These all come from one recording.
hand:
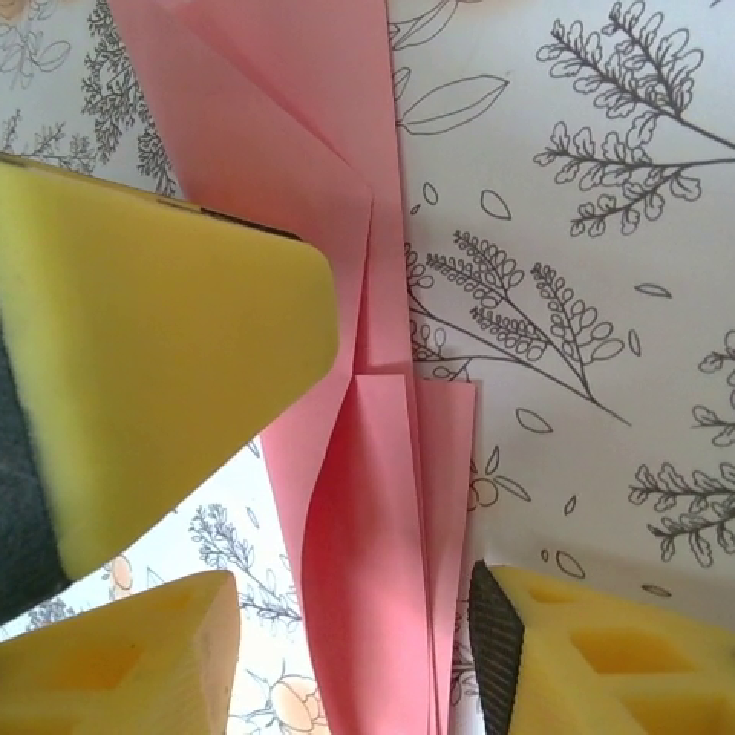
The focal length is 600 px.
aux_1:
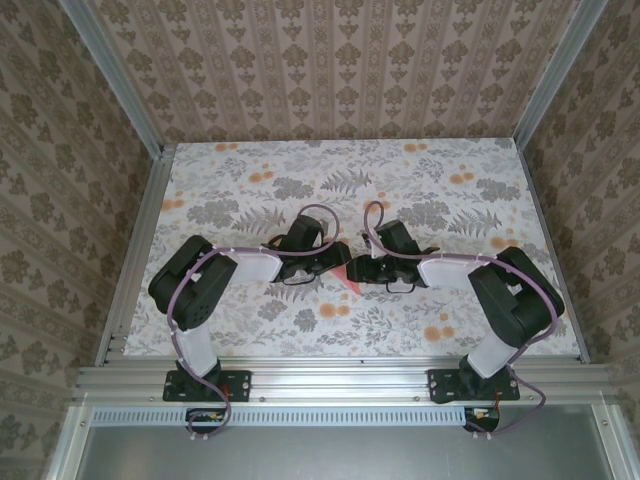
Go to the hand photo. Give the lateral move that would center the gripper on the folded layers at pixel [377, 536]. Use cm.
right by 0.4 centimetres
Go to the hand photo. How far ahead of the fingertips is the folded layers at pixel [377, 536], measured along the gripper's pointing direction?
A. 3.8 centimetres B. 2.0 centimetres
B.
